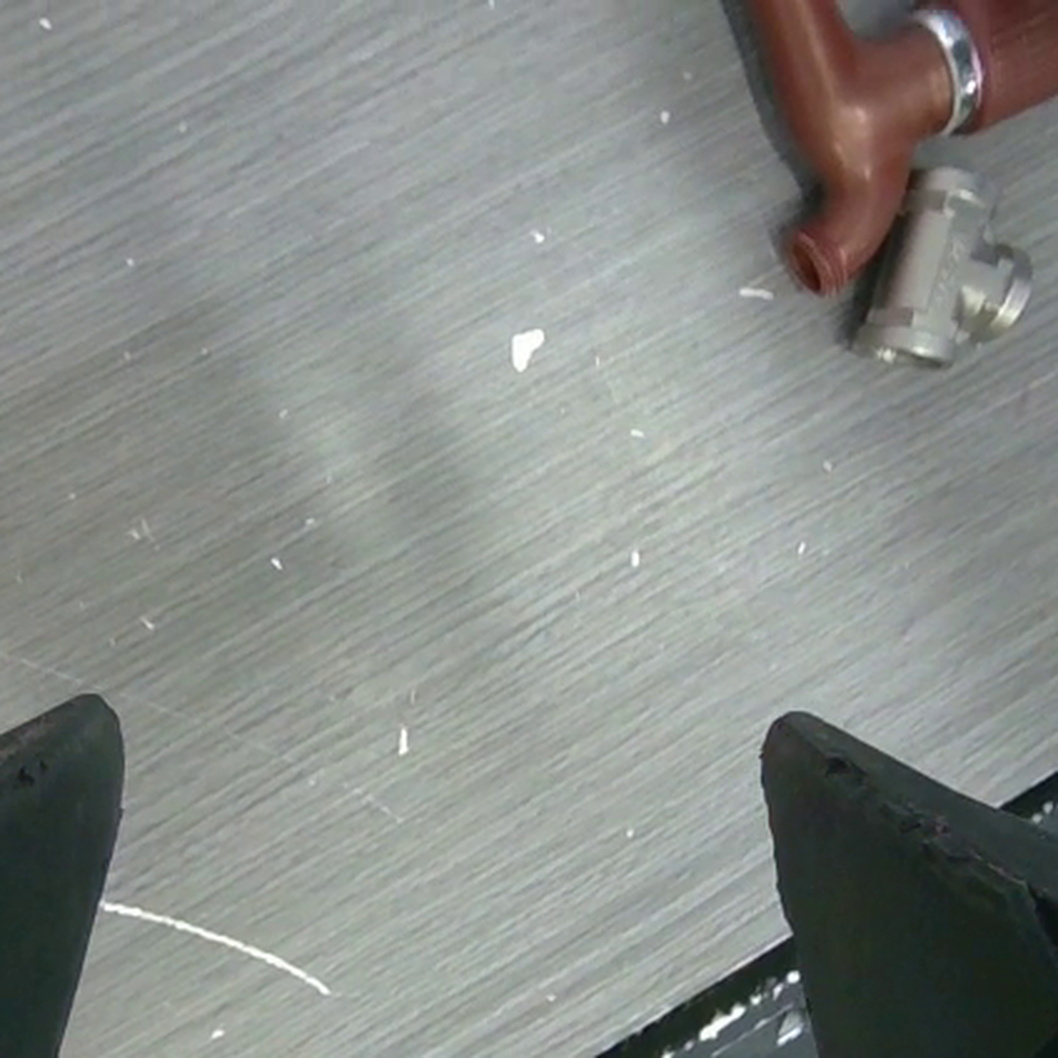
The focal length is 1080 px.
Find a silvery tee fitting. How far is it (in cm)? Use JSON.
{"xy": [956, 280], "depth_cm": 26.9}
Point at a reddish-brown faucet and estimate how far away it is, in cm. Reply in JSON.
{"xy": [971, 63], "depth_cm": 25.7}
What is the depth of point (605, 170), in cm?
26.9
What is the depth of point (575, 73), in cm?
26.3
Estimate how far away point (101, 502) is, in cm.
25.7
